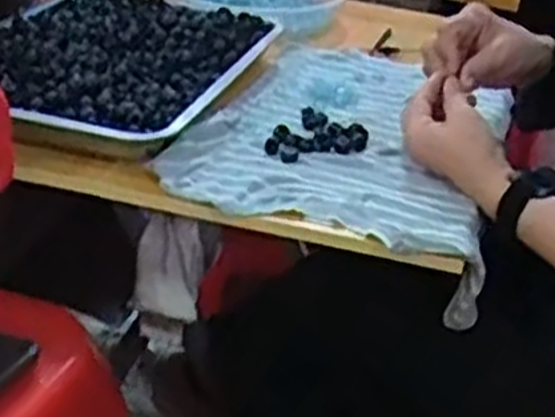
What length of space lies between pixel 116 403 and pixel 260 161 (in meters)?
0.252

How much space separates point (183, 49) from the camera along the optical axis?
1057mm

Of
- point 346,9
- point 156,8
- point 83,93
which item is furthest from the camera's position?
point 346,9

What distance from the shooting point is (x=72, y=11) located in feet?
3.477

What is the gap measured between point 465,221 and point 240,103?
0.284 m

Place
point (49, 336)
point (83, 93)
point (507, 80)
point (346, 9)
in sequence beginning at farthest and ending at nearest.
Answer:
point (346, 9)
point (507, 80)
point (83, 93)
point (49, 336)

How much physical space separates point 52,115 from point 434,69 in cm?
37.3

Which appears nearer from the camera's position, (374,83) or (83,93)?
(83,93)

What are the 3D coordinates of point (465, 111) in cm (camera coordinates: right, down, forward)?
(17.5, -9.1, 87.7)

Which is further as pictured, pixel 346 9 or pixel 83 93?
pixel 346 9

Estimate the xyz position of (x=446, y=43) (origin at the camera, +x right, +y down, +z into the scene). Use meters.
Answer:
(0.171, -0.168, 0.952)

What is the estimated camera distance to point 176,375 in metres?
1.304

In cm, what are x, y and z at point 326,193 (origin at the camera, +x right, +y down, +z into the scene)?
(4.4, -1.3, 85.5)

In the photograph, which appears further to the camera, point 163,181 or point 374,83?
point 374,83

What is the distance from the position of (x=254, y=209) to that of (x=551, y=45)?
0.373m

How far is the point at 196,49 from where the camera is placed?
42.04 inches

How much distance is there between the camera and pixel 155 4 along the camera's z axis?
1.136 meters

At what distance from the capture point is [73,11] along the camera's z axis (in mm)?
1063

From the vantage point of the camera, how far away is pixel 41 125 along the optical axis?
2.783 ft

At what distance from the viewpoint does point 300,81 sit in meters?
1.054

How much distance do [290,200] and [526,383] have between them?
272 millimetres

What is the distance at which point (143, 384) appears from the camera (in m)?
1.306
